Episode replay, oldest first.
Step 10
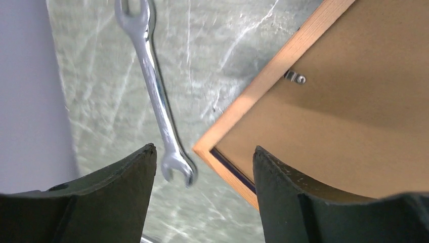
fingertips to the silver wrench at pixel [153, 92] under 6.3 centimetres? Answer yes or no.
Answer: no
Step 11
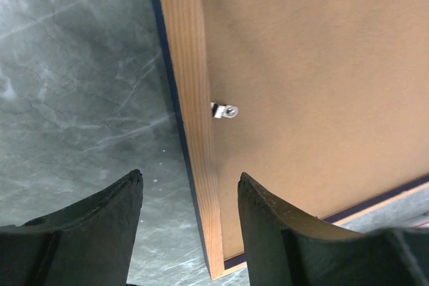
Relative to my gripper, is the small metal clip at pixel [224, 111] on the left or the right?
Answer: right
